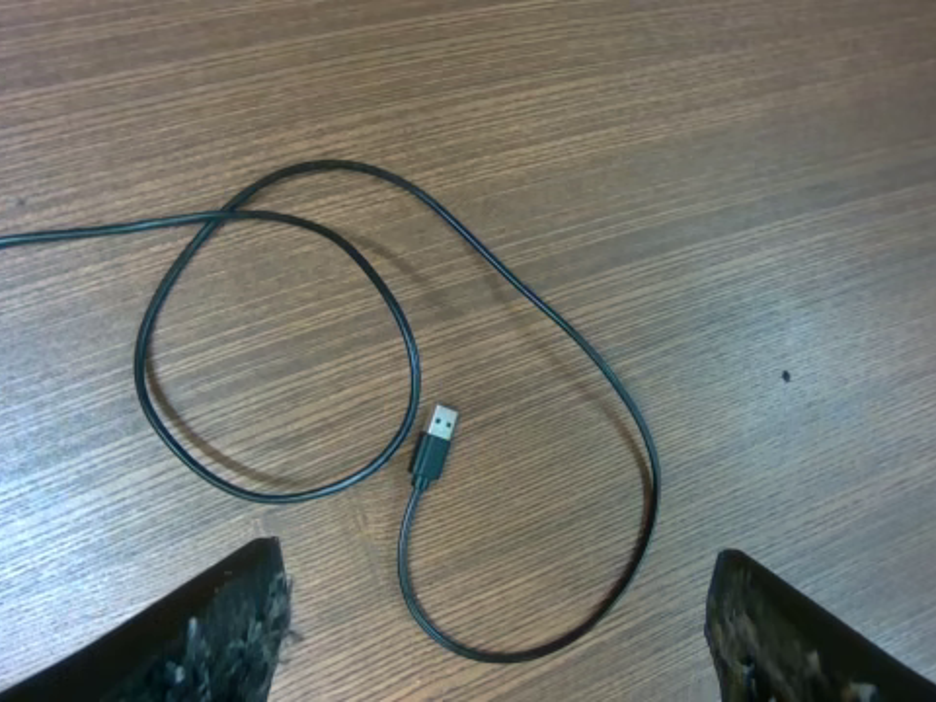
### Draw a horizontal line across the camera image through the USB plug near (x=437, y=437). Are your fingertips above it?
no

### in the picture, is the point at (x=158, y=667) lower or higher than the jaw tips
lower

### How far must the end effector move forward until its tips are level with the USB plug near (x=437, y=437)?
5.6 in

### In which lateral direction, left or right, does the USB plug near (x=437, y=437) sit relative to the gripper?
left

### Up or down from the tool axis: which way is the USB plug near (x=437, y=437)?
down

